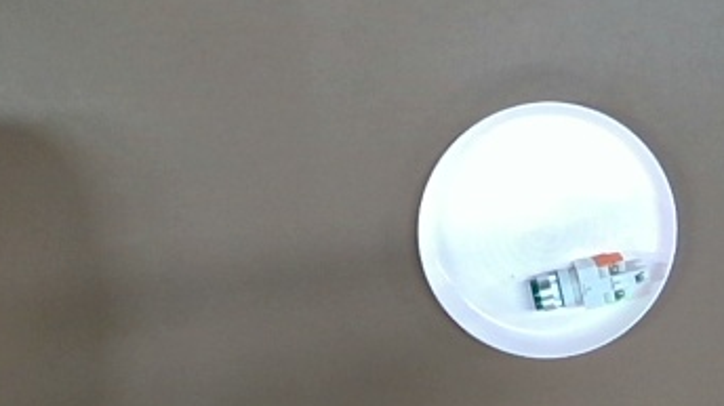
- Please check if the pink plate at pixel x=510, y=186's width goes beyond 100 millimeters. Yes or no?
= yes
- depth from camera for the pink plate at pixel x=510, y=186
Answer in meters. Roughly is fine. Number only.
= 0.59
